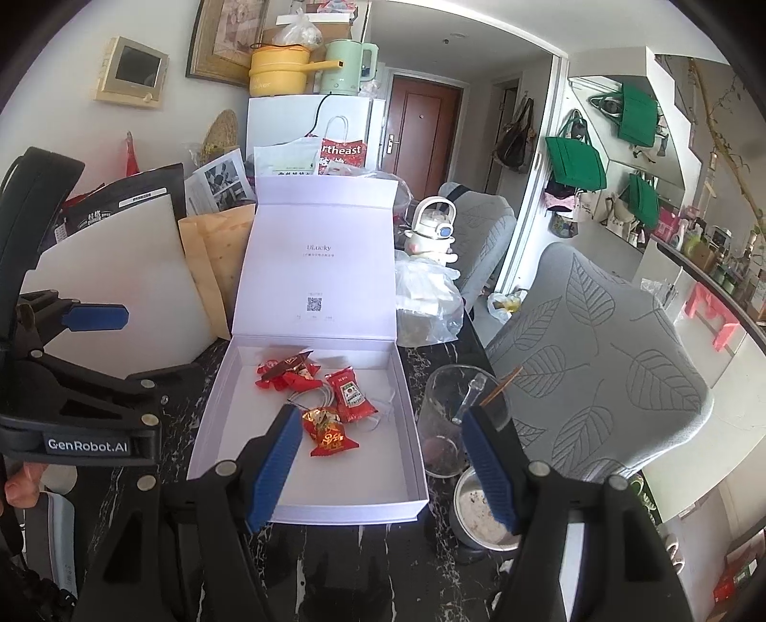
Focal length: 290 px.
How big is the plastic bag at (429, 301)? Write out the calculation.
Real size ≈ 13.7 cm
Endpoints: (428, 259), (430, 344)
Size in the image = √((430 − 428)² + (344 − 259)²) = 85 px
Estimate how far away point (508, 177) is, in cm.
201.6
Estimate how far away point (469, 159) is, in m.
3.014
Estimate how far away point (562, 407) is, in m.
0.411
